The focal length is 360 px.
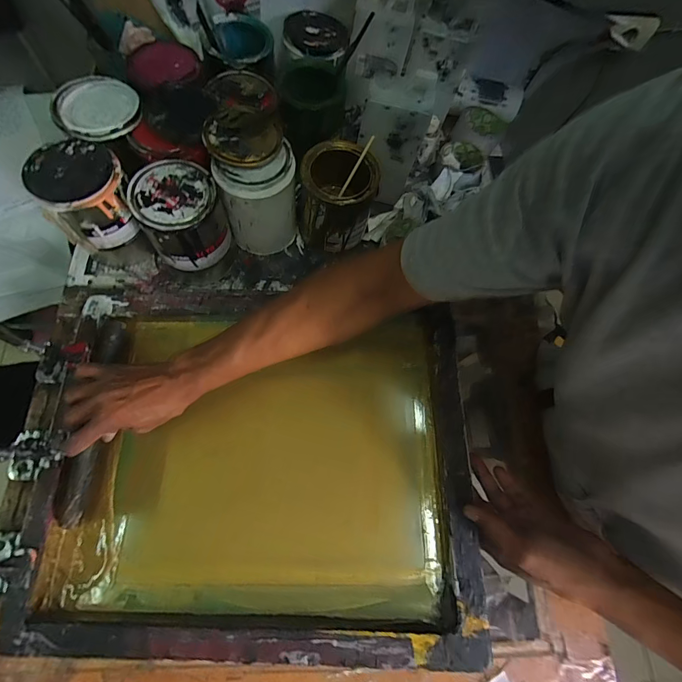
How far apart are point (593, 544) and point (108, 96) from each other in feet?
2.562

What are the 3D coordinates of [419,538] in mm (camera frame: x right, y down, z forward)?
(92, 230, 436)

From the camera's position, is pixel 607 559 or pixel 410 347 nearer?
pixel 607 559

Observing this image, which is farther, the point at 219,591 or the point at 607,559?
the point at 219,591

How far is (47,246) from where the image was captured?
689 millimetres

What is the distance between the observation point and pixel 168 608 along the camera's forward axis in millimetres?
413

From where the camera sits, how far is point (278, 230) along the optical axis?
22.06 inches

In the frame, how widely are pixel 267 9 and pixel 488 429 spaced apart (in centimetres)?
78.0

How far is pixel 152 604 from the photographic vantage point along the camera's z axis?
0.418 metres

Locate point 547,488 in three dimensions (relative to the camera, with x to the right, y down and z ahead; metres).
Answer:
(0.279, 0.198, 0.506)

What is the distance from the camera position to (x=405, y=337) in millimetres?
485

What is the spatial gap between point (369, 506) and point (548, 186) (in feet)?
1.288

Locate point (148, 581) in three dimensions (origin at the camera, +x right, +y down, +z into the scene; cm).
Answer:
(-22.1, 27.4, 42.2)

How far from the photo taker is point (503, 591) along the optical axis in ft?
1.596

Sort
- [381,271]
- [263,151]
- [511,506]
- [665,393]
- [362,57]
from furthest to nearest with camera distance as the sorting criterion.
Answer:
[362,57]
[263,151]
[511,506]
[381,271]
[665,393]

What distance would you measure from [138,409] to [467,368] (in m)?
0.458

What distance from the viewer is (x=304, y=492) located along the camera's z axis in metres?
0.467

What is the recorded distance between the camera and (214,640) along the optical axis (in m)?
0.376

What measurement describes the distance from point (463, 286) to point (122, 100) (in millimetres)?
523

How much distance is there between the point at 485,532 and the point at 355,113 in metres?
0.680

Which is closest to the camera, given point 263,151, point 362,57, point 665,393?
point 665,393

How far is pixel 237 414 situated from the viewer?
1.581 ft
